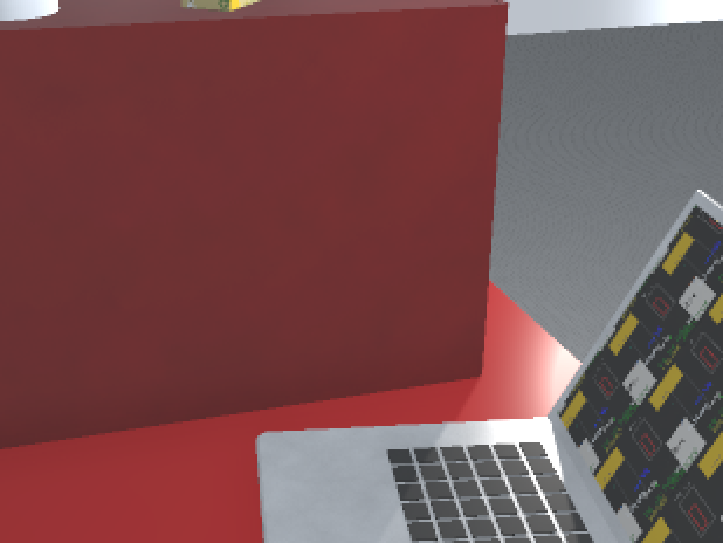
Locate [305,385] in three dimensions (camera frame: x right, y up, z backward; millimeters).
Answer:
(-44, -87, -781)

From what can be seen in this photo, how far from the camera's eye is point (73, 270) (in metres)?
0.680

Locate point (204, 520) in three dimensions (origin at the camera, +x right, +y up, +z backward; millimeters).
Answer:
(-103, -162, -662)

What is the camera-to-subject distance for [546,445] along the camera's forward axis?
2.391ft

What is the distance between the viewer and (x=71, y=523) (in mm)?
654

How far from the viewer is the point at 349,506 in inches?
26.04

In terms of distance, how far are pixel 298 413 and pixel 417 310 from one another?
0.122 meters

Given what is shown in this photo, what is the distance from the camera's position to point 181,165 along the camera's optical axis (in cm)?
67.2

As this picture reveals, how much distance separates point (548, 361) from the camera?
0.857 metres

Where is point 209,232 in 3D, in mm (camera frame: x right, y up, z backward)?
(-108, 27, -701)

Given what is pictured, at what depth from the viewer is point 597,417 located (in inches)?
27.73

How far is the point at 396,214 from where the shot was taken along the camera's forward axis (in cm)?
74.2

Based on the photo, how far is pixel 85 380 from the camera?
28.31 inches
